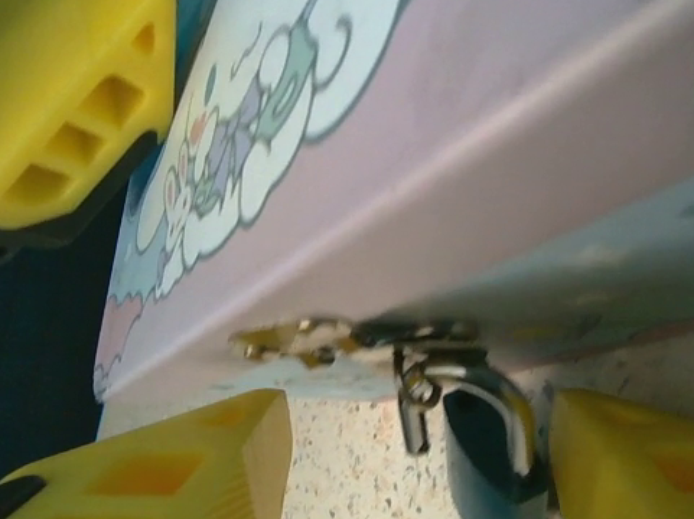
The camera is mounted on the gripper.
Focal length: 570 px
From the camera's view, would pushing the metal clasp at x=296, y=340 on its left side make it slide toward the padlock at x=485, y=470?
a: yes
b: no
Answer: a
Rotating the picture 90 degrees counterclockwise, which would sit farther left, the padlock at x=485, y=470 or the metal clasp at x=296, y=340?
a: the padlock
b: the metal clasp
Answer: b
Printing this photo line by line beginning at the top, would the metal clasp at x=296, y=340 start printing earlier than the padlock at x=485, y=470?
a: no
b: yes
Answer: b
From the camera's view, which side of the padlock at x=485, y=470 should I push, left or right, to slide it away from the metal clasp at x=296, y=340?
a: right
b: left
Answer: b
